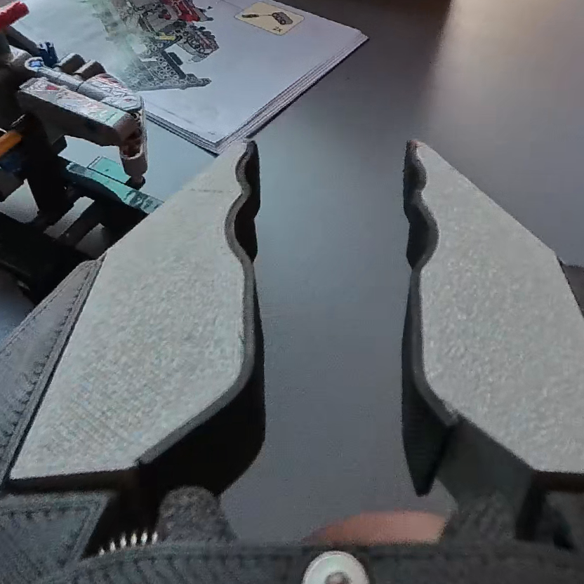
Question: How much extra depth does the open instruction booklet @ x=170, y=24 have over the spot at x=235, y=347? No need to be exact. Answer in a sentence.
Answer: It's 24 centimetres deeper.

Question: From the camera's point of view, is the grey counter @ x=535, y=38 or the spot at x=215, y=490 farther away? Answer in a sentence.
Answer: I'd go with the grey counter @ x=535, y=38.

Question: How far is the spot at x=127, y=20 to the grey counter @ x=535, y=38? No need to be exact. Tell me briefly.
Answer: About 24 centimetres apart.

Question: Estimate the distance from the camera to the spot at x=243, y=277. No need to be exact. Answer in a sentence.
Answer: That's 9 centimetres.

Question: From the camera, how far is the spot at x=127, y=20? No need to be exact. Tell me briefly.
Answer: Somewhere near 32 centimetres.

